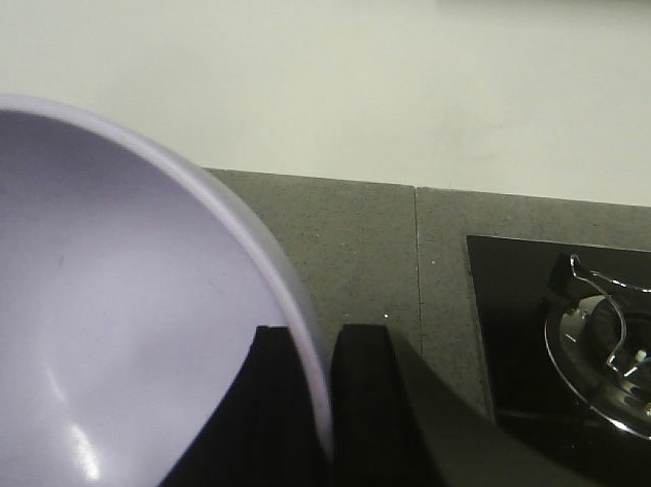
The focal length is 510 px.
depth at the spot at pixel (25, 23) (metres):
0.636
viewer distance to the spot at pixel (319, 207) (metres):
0.681
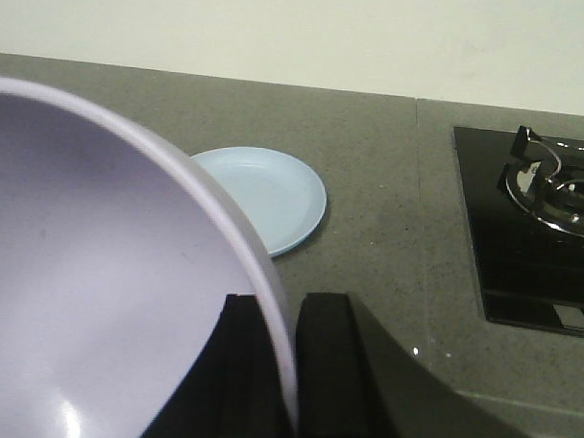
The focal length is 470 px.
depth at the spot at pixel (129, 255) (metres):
0.158
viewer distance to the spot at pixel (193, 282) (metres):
0.153
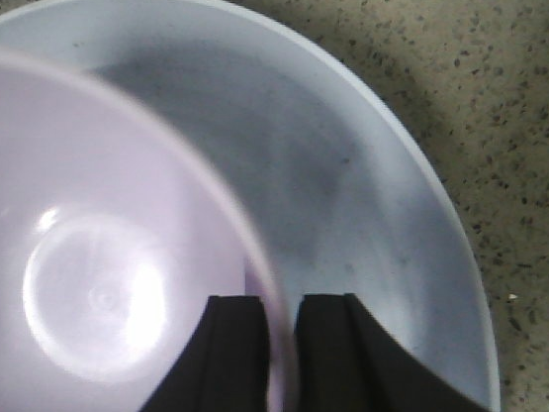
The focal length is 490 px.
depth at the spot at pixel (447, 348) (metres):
0.141
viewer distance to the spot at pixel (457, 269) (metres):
0.137
